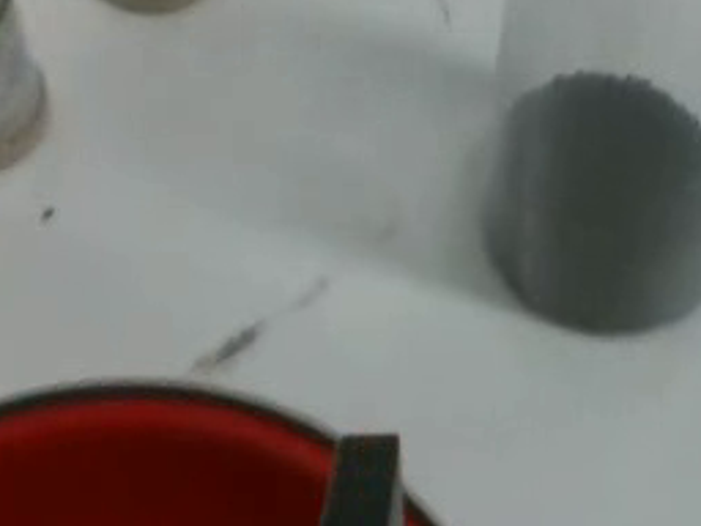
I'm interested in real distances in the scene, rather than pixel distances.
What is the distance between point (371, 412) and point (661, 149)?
108 mm

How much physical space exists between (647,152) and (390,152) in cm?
11.3

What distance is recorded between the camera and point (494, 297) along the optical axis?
41.5 cm

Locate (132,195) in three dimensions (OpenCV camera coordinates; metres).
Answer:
(-0.055, -0.017, 0.431)

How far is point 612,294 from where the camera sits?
1.281 feet

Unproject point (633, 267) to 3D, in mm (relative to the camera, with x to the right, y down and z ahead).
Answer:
(65, 1, 378)

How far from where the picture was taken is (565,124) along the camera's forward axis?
338 millimetres

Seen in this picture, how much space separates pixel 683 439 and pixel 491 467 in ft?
0.155

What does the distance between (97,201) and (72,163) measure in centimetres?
1.3

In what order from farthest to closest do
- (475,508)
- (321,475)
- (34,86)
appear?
(34,86) → (475,508) → (321,475)

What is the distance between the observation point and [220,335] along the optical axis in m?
0.412

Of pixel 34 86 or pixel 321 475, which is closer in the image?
pixel 321 475

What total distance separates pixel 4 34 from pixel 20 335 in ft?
0.239

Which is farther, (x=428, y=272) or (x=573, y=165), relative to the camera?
(x=428, y=272)

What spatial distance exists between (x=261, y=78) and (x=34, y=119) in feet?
0.196

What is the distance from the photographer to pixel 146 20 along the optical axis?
456mm

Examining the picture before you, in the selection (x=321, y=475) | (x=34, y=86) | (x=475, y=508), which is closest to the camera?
(x=321, y=475)

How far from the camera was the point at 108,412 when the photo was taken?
1.114 ft

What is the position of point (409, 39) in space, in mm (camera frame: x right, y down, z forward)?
(16, -61, 452)

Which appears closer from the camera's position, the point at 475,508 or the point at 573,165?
the point at 573,165

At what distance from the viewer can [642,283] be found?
1.263ft

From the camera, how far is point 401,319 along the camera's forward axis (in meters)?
0.413

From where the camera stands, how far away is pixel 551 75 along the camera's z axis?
329 millimetres
